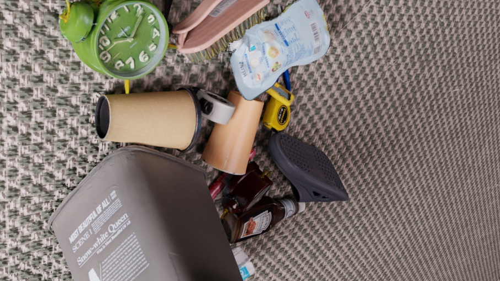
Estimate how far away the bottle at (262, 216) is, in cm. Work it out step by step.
Opposite edges: (227, 236), (304, 203)
Actual size parallel to the image plane ~ 16.8 cm
Size in pixels = sqrt((304 - 227)**2 + (236 - 203)**2) = 84 px
Focal length ~ 510 px
Depth = focal length * actual size / size in pixels = 510 * 16.8 / 84 = 102.0 cm
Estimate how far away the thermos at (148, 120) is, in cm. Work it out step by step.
Opposite edges: (95, 119), (201, 119)
Actual size parallel to the image plane ~ 14.8 cm
Size in pixels = 201 - 95 = 106 px
Depth = focal length * actual size / size in pixels = 510 * 14.8 / 106 = 71.2 cm
